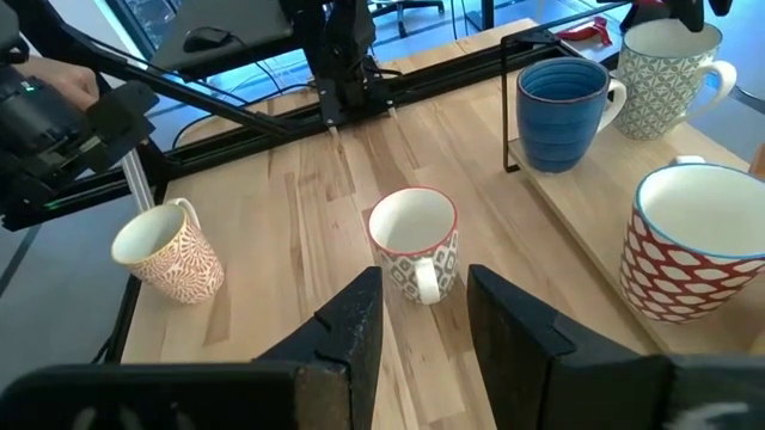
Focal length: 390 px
Working right-to-left across the frame, which of the orange-patterned mug at (184, 274) and the grey-patterned white mug at (412, 220) gets handled last, the orange-patterned mug at (184, 274) or the grey-patterned white mug at (412, 220)? The orange-patterned mug
To wedge a folded napkin into the gap between the grey-patterned white mug at (412, 220) and the orange-patterned mug at (184, 274), which side of the orange-patterned mug at (184, 274) should it go against, from the camera's view: right or left? Right
